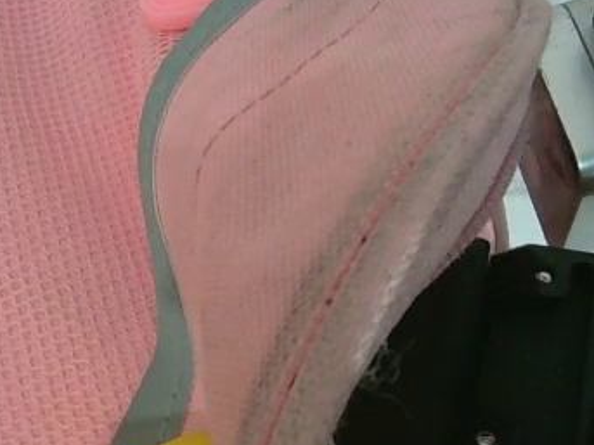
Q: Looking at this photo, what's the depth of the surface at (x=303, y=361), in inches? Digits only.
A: 2.5
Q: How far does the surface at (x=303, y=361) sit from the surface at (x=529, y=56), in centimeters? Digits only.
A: 4.1
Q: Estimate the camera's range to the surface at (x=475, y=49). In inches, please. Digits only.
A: 3.0
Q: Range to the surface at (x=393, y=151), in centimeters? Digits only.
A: 7.2
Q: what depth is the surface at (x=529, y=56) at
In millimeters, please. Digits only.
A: 75
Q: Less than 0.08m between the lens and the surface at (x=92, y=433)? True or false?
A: False.
